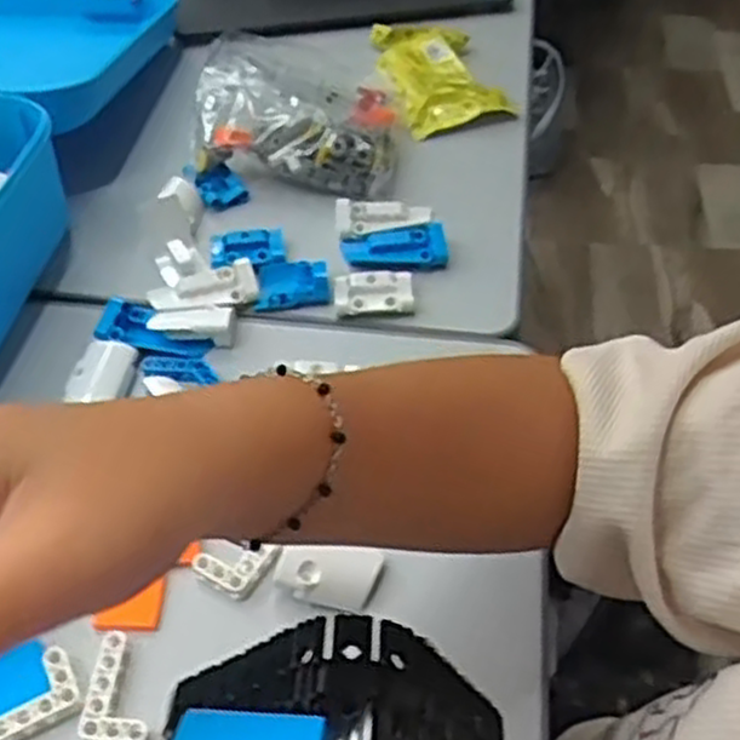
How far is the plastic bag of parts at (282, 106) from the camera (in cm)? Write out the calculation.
Edges: (194, 103), (394, 142)
True span ≈ 15.9 cm
Apparent span = √((394 − 194)² + (142 − 103)²) = 204 px
Focal length ≈ 920 px
Depth = focal length × true span / apparent span = 920 × 15.9 / 204 = 71.7 cm
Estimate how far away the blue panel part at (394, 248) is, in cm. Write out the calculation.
Edges: (345, 261), (447, 242)
True span ≈ 7.1 cm
Apparent span = √((447 − 345)² + (261 − 242)²) = 104 px
Depth = focal length × true span / apparent span = 920 × 7.1 / 104 = 62.8 cm
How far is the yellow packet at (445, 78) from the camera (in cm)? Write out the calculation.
Edges: (377, 23), (432, 137)
True span ≈ 10.8 cm
Apparent span = √((432 − 377)² + (137 − 23)²) = 127 px
Depth = focal length × true span / apparent span = 920 × 10.8 / 127 = 78.2 cm
